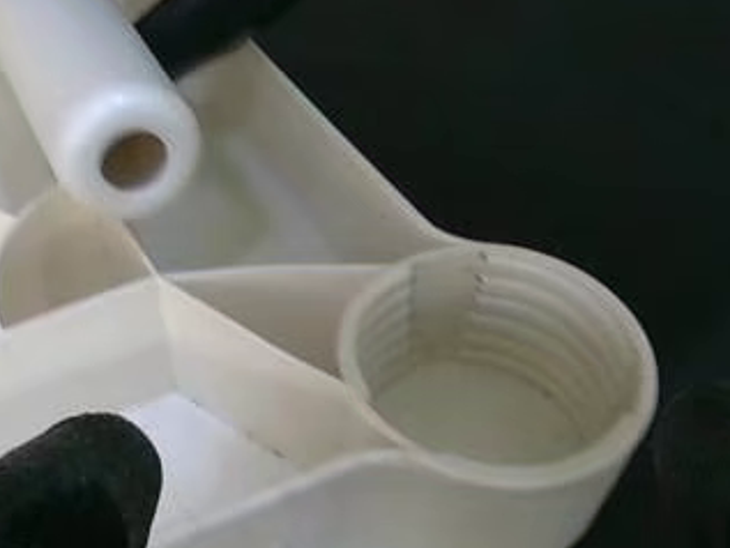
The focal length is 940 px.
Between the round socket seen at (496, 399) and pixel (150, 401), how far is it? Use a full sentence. Measured in 3D, the distance from pixel (150, 401) to the round socket seen at (496, 399) is 7.4 centimeters.
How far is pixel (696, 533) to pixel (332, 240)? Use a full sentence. A straight line from pixel (696, 533) to pixel (332, 240) would be 14.7 centimeters long.
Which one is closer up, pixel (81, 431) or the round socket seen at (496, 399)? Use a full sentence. In this photo, of pixel (81, 431) and the round socket seen at (496, 399), the one closer to the camera is pixel (81, 431).
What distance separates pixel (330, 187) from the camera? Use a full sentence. The depth of pixel (330, 187) is 23.0 centimeters.
